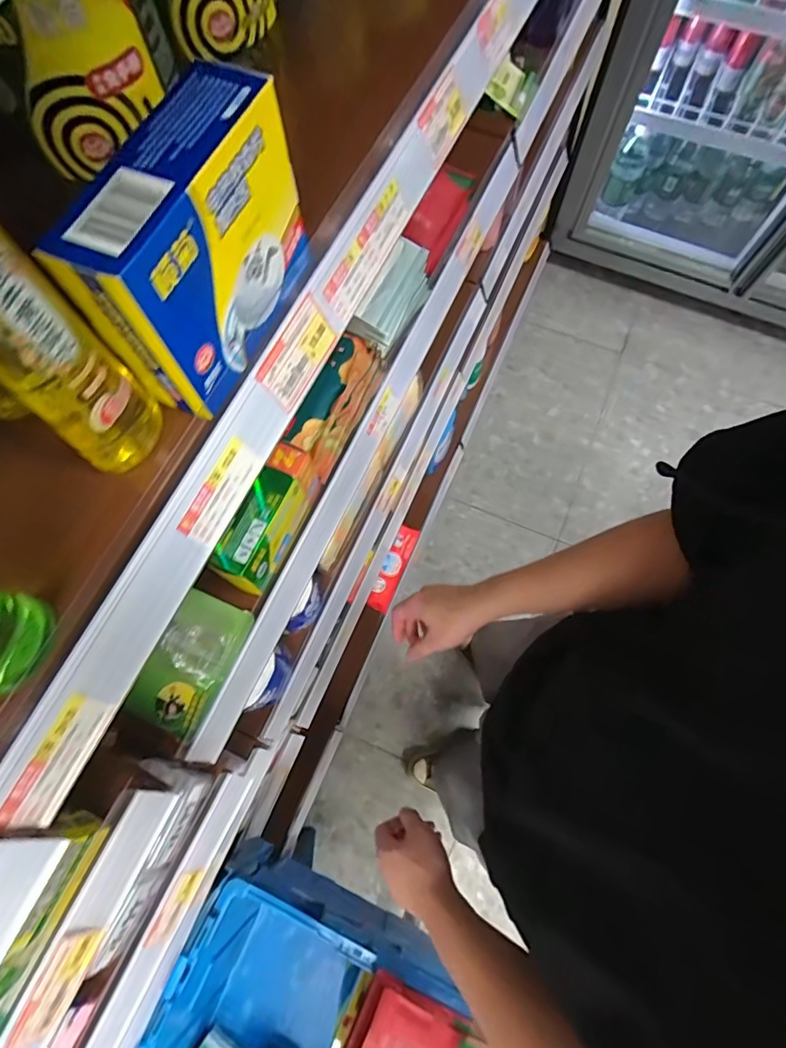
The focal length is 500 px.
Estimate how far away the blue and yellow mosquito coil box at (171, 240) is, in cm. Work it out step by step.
Opposite edges: (272, 78), (76, 308)
True size ≈ 15.4 cm
Size in pixels = sqrt((272 - 76)^2 + (308 - 78)^2) = 302 px
Depth = focal length * true size / size in pixels = 500 * 15.4 / 302 = 25.5 cm
